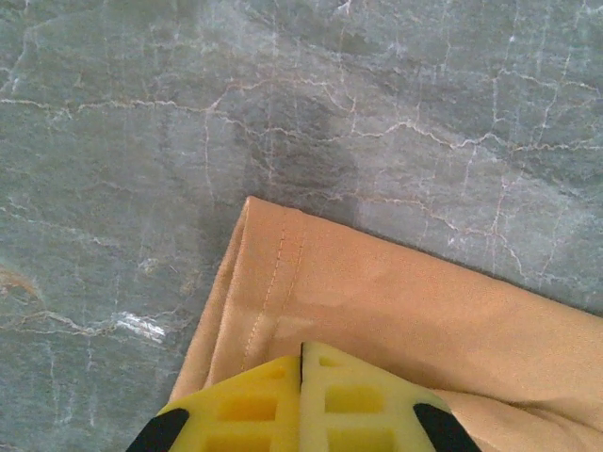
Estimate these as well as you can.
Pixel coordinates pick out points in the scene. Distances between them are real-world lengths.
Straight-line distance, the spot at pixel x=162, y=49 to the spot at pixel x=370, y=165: 0.069 metres.
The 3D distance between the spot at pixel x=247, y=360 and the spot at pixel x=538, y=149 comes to 0.112 metres.
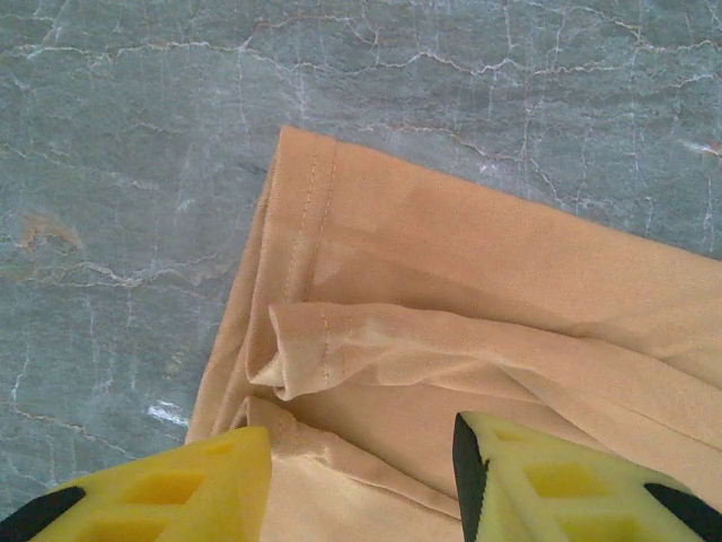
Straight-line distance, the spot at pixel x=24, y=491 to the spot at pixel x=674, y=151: 0.256 metres.
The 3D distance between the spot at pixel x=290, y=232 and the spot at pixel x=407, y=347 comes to 0.052 metres.
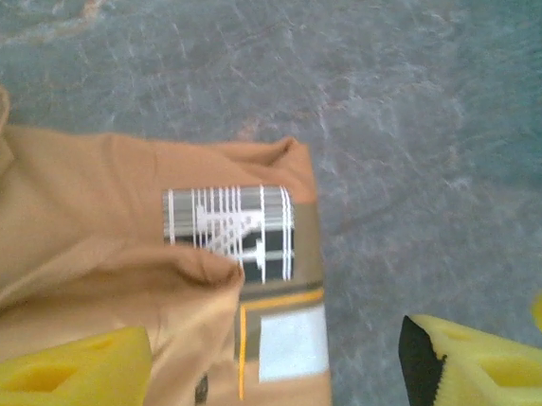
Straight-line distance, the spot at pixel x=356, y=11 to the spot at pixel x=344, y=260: 0.193 metres.
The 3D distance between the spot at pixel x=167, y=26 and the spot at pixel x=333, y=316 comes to 0.221 metres.
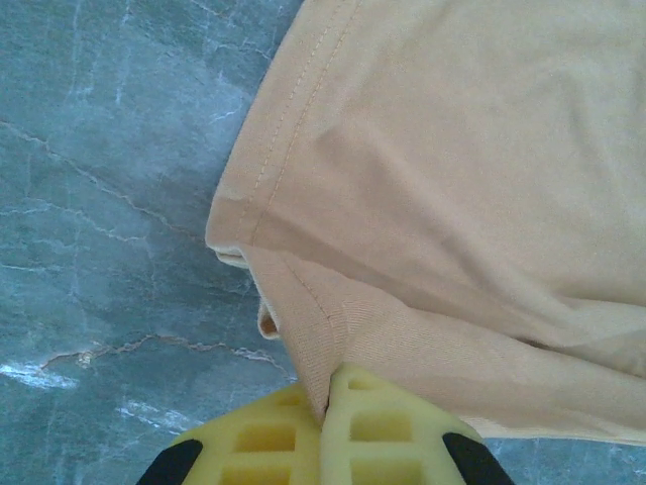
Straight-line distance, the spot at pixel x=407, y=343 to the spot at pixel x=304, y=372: 0.072 metres.
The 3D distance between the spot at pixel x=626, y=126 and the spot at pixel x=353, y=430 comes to 0.192 metres.
